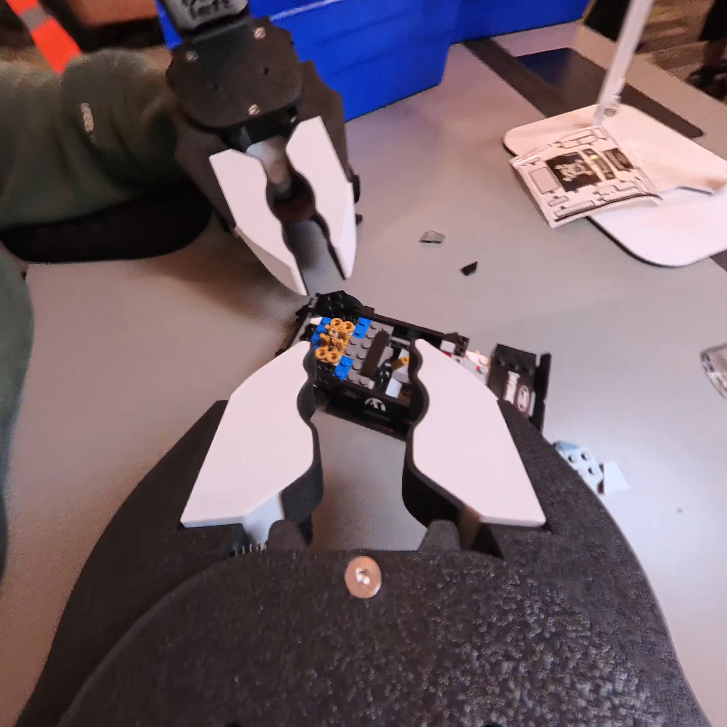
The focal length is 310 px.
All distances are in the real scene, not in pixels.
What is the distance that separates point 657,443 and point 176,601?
0.812 feet

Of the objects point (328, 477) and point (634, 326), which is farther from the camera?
point (634, 326)

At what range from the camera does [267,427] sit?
0.273 feet

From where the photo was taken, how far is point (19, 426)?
20.6 cm

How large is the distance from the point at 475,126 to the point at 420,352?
0.38 m

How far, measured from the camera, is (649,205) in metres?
0.28

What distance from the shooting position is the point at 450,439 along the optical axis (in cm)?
8.0

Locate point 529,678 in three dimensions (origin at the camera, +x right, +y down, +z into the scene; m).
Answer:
(0.022, 0.041, 0.040)

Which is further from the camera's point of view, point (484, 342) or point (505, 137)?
point (505, 137)

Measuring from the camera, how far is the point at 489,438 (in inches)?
3.15

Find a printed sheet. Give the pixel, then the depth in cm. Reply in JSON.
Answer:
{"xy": [578, 173], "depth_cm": 28.4}

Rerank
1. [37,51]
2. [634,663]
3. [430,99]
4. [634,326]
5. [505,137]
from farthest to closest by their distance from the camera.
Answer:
1. [37,51]
2. [430,99]
3. [505,137]
4. [634,326]
5. [634,663]

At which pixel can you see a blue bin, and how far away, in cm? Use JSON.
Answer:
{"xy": [373, 51], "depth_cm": 32.7}

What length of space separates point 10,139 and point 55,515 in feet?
0.91

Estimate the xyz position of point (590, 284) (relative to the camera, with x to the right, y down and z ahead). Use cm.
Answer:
(18.0, -6.2, 24.1)

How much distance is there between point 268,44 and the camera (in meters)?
0.17

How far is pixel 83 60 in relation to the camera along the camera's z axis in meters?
0.22

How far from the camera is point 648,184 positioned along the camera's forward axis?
0.27m

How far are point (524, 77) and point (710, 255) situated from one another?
340mm
